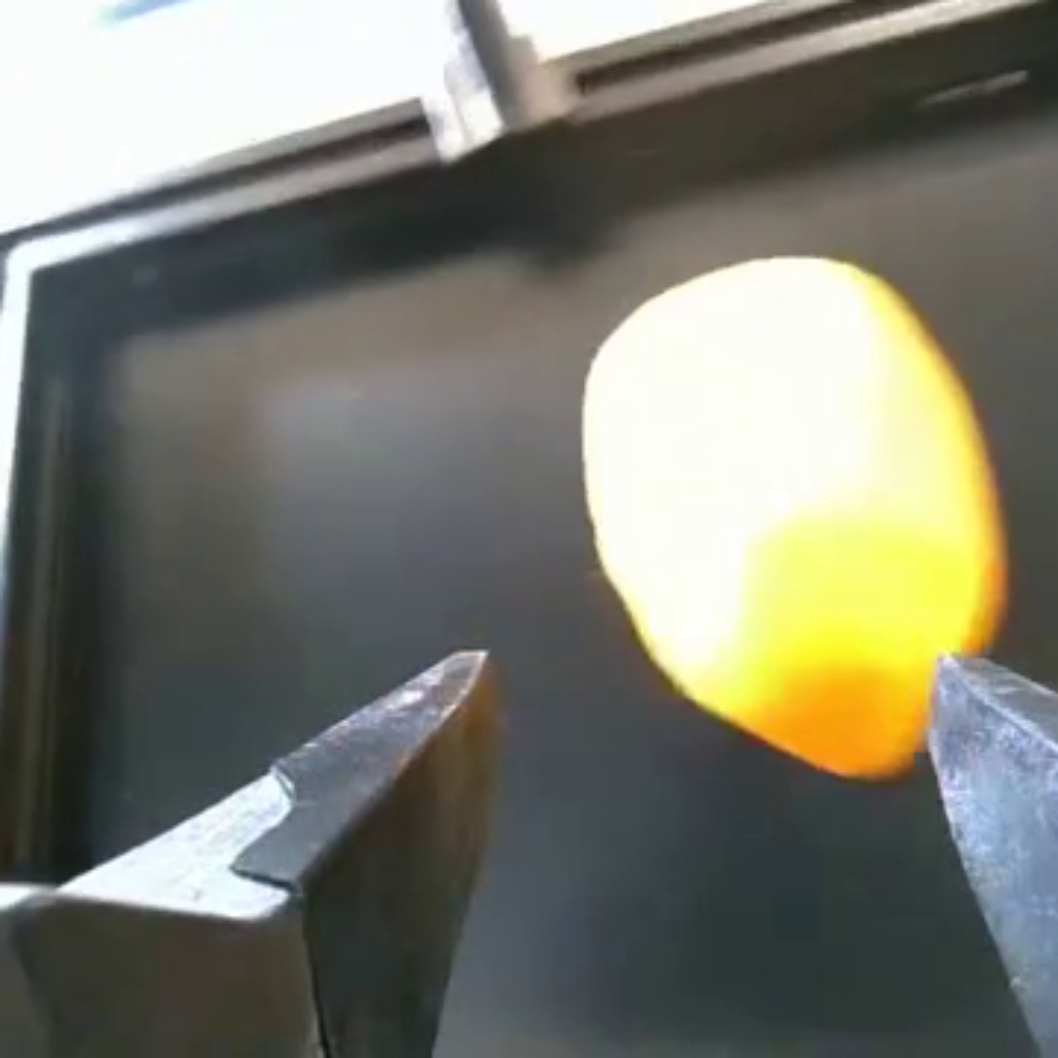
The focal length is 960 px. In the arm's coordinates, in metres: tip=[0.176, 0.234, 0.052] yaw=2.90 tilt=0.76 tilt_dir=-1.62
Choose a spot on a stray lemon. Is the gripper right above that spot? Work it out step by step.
Stray lemon: at (800, 506)
Spot straight below the gripper: (728, 707)
Offset right in the picture ≈ 0.010 m
Offset up in the picture ≈ 0.022 m
Picture right, in the arm's axes = (cos(yaw), sin(yaw)) = (cos(2.90), sin(2.90)) = (-0.971, 0.239)
Picture up, in the arm's axes = (-sin(yaw), cos(yaw)) = (-0.239, -0.971)
Move = offset right × picture right + offset up × picture up = 0.010 × (-0.971, 0.239) + 0.022 × (-0.239, -0.971) = (-0.015, -0.019) m
New position = tip + move = (0.176, 0.234) + (-0.015, -0.019) = (0.161, 0.215) m
Distance to move = √((-0.015)² + (-0.019)²) = 0.024 m
Lined up (within 0.02 m)? 0.024 ≥ 0.02, so no
